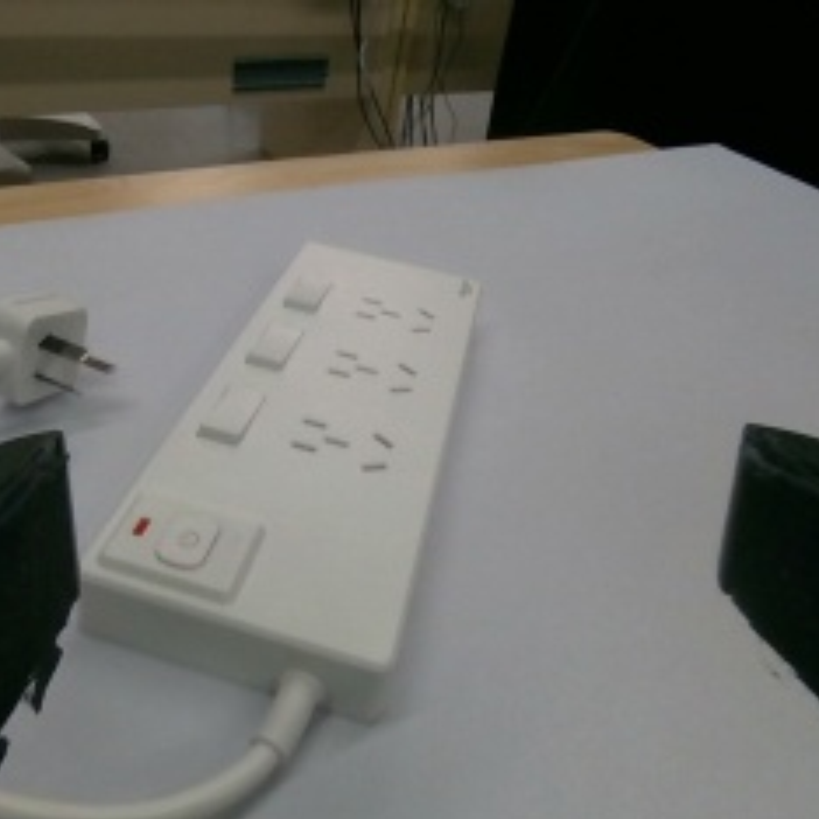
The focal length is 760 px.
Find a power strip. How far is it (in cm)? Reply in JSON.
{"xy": [250, 568], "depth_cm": 20.5}
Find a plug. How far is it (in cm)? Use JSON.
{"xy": [40, 323], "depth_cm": 26.0}
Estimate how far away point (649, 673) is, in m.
0.220
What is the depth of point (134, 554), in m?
0.202
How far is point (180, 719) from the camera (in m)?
0.195
